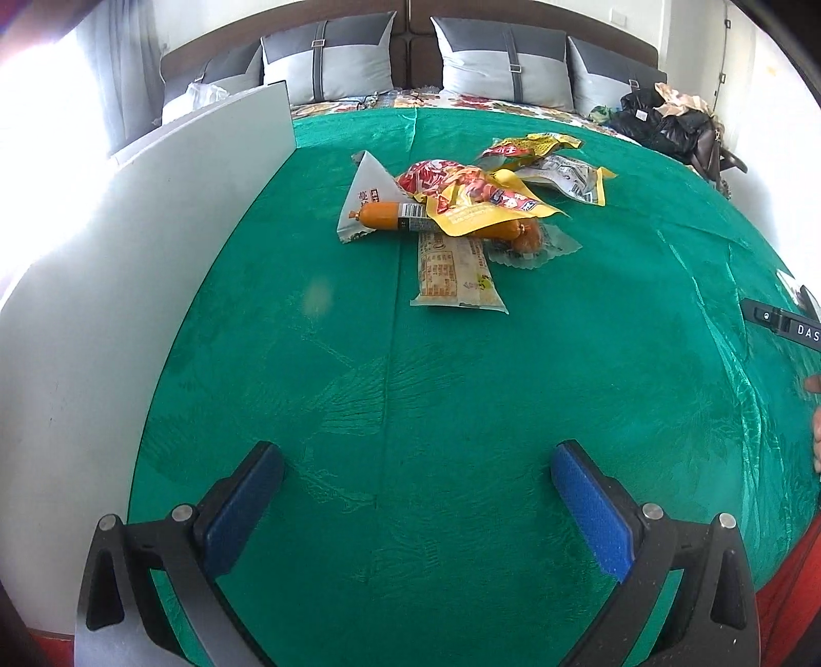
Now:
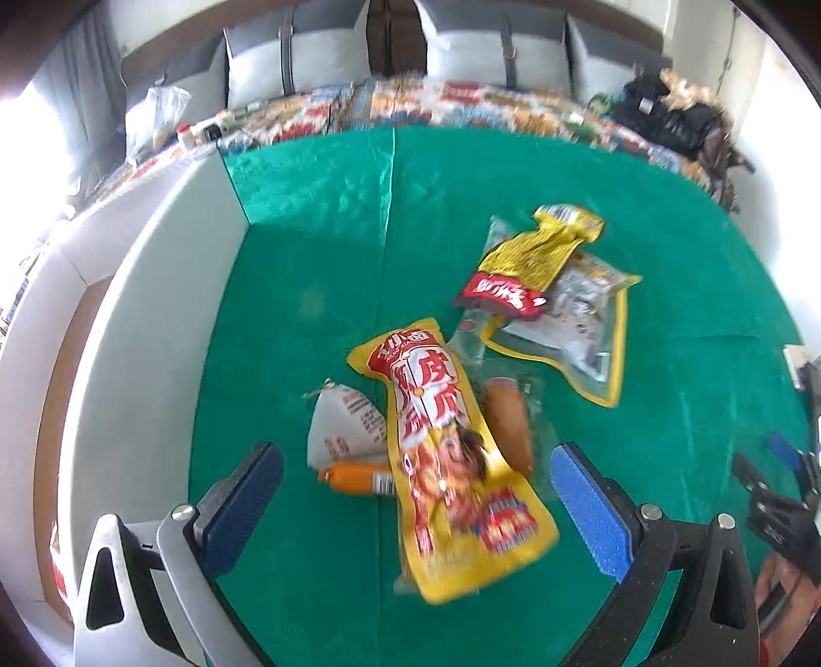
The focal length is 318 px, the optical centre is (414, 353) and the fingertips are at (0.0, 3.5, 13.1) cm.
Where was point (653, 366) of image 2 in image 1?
[639, 225]
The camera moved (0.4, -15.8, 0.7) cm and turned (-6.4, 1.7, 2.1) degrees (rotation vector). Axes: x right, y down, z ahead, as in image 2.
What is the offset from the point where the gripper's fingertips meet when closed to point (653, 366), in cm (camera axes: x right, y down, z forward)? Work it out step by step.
In image 1: (639, 225)
Lens distortion: too large to triangulate
Depth ≈ 20.2 cm
Right of the camera ≈ 19.3 cm
Down from the camera ≈ 1.0 cm
From the fingertips = (right, down, depth) - fingertips = (19.3, 1.0, 20.2) - (0.0, 3.5, 13.1) = (19.3, -2.5, 7.1) cm
Would the fingertips close on that exact spot? no
